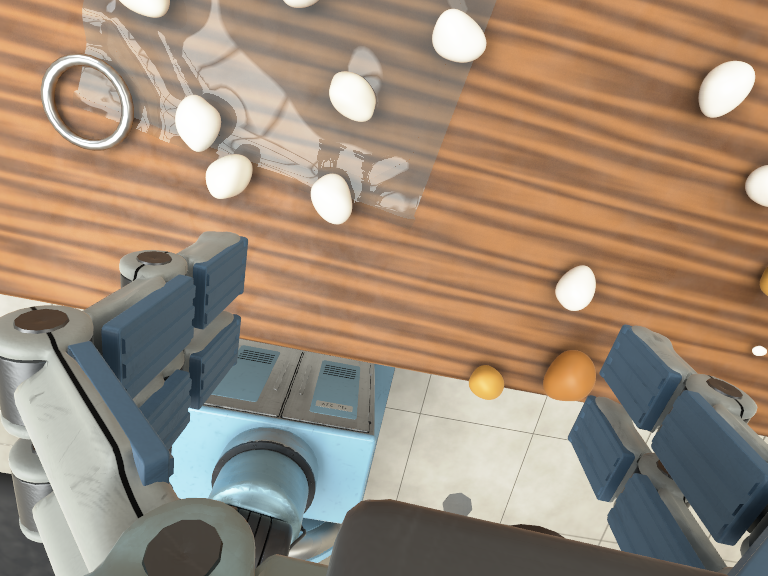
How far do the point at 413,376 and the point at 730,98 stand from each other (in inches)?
45.89

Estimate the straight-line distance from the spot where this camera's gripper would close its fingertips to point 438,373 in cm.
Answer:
56.0

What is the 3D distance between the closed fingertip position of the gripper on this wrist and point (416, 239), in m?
0.485

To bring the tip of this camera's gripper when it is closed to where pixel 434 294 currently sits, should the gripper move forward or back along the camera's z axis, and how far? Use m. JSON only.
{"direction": "forward", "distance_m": 0.501}

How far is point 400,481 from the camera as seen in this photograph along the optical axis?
165.4 cm

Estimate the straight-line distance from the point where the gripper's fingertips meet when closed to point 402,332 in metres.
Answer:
0.521

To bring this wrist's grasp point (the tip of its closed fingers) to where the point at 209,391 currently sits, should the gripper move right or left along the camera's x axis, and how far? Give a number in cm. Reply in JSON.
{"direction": "left", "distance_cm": 6.5}

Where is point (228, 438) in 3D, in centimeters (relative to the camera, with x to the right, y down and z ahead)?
(-30.9, 29.9, 87.7)

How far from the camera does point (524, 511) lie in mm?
1705

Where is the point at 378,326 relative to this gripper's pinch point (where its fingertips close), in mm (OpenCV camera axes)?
(-20, 39, 515)

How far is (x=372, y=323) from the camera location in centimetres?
66.2

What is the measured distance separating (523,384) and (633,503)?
0.608 metres

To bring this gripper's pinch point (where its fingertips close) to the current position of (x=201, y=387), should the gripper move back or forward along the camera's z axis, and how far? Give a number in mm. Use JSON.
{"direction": "back", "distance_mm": 20}

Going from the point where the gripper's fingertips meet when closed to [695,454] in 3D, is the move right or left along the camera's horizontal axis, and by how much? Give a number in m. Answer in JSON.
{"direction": "right", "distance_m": 0.059}

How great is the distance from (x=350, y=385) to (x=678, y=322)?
0.681 metres

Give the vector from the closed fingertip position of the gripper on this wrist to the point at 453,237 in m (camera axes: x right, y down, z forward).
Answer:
(0.087, -0.090, 0.476)

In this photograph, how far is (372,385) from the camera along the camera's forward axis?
1.093m

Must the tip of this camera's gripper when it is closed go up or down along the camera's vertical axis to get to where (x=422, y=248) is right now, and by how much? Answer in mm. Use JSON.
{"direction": "up", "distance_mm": 75}

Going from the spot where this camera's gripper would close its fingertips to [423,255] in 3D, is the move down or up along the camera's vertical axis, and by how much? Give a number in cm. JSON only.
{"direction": "up", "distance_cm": 6.5}

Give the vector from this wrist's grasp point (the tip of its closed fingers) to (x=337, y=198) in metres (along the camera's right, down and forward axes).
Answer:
(-0.070, -0.131, 0.409)
